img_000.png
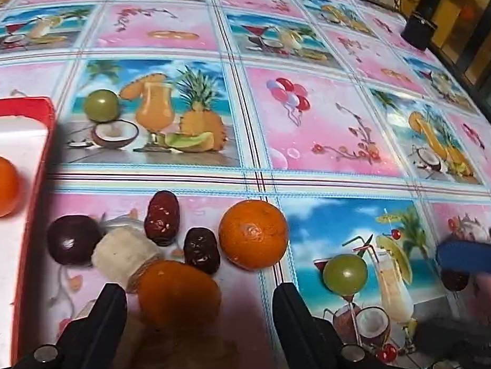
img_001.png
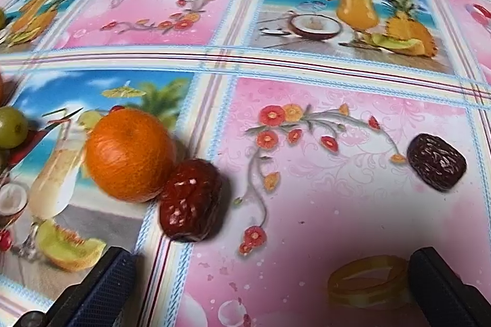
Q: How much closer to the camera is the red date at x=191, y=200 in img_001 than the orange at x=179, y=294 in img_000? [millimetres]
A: 24 millimetres
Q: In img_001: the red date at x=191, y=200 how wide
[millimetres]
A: 22 millimetres
